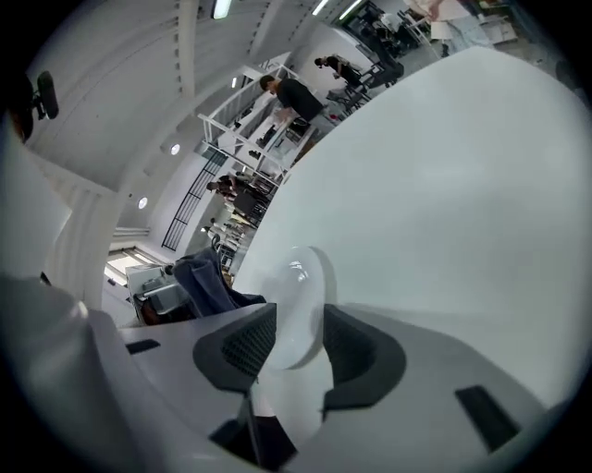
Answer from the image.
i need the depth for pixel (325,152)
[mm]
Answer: It's 353mm away.
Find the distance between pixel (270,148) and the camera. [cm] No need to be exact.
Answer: It's 174cm away.
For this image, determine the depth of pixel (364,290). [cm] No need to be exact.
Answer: Roughly 12cm from the viewpoint.
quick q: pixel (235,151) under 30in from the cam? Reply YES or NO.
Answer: NO
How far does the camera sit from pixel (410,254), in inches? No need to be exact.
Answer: 4in.
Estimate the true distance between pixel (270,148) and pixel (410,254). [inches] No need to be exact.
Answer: About 83in.
